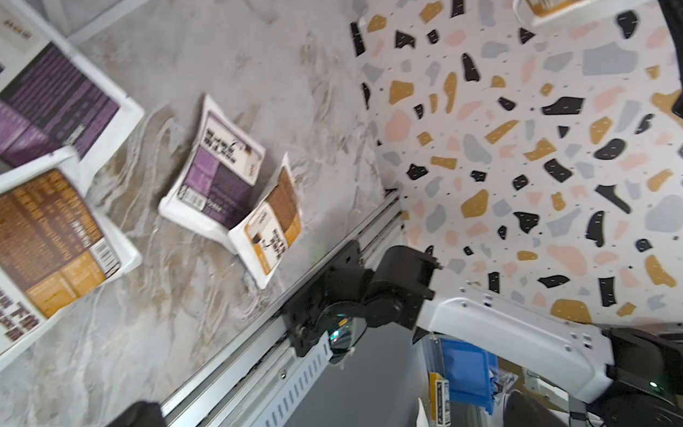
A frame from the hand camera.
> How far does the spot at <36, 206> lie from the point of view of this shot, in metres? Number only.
0.217
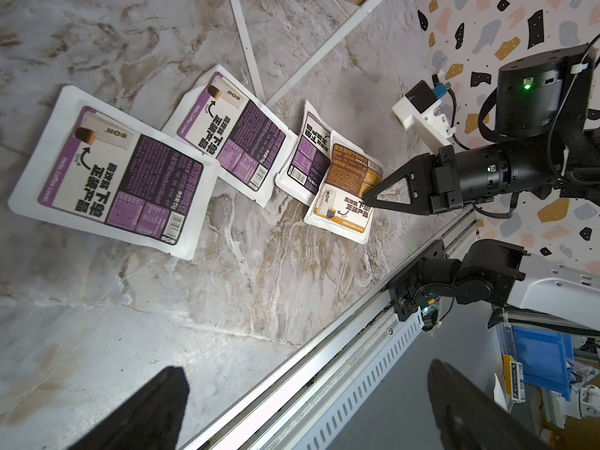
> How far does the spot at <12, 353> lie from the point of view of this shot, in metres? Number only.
0.176
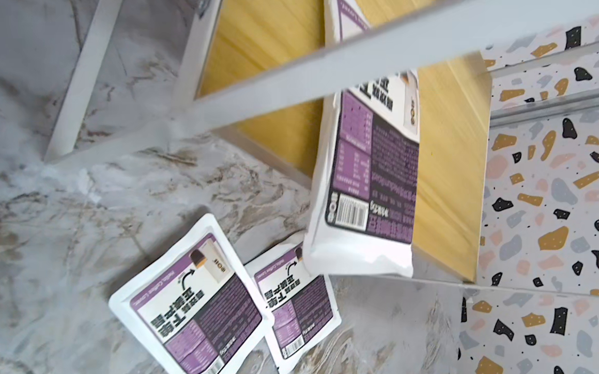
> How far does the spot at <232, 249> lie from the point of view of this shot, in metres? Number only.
0.300
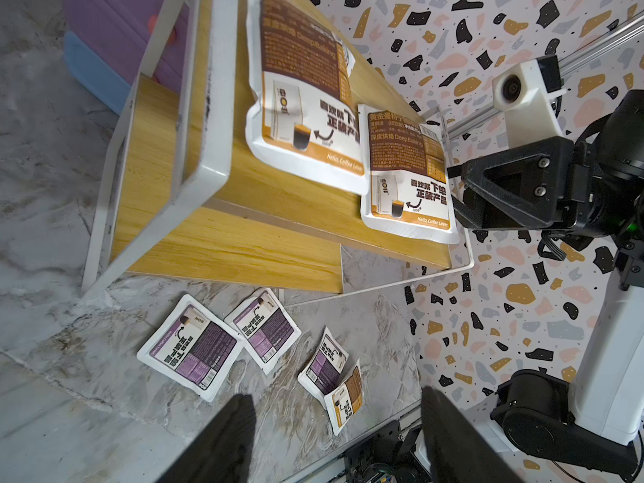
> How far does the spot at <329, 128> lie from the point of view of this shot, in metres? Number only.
0.167
